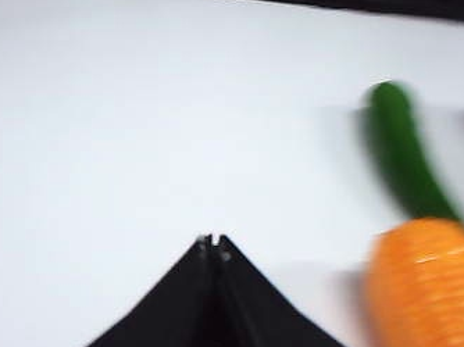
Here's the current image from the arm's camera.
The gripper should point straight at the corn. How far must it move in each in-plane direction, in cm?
right by 8.8 and down by 6.8
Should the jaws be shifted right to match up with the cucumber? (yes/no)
yes
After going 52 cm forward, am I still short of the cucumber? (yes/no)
no
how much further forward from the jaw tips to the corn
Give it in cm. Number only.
8.0
